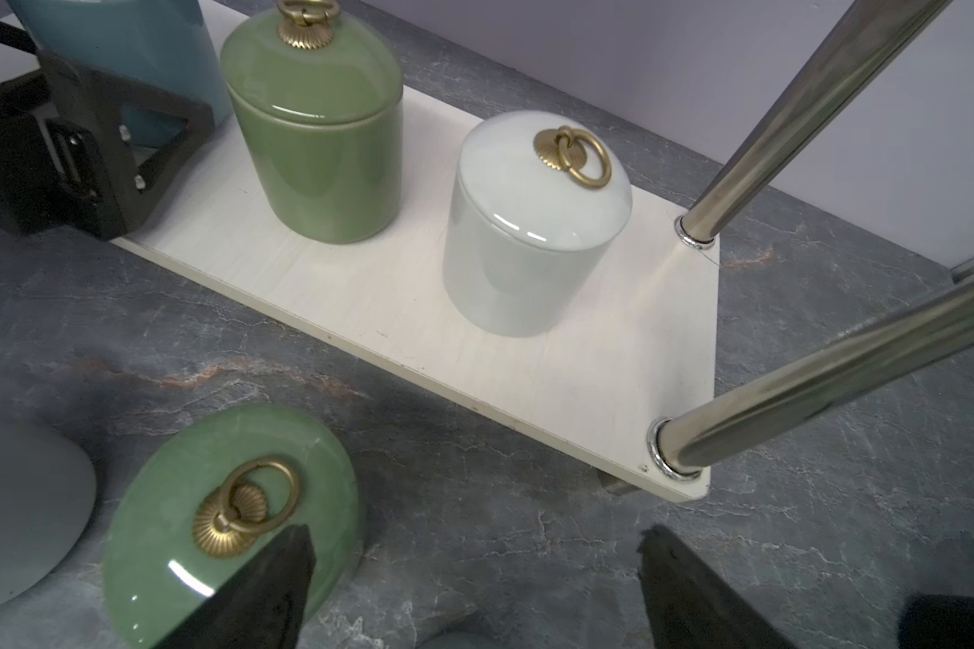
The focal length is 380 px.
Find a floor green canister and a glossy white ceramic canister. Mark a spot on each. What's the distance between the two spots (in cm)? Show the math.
Floor green canister: pixel (314, 77), depth ≈ 15.4 cm
Glossy white ceramic canister: pixel (542, 205), depth ≈ 14.3 cm
Difference in the image plane ≈ 10.4 cm
Depth difference = 15.4 − 14.3 = 1.1 cm
Distance = √(difference in the image plane² + depth difference²) = √(10.4² + 1.1²) = 10.5 cm
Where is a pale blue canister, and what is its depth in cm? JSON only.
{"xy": [143, 39], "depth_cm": 18.1}
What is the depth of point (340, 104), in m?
0.157
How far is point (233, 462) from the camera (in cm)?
13.5
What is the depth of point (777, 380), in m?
0.135
